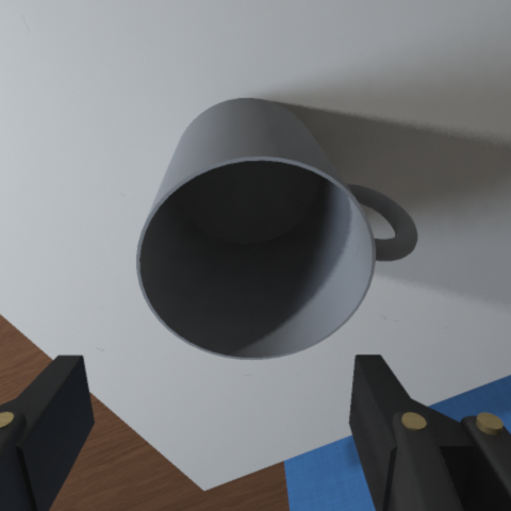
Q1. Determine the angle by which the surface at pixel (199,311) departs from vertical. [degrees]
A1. 0 deg

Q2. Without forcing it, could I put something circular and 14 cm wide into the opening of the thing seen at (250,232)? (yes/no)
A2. No

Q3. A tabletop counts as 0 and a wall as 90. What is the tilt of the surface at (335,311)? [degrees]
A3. 90 deg

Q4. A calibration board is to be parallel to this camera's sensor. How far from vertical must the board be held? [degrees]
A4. 59 deg

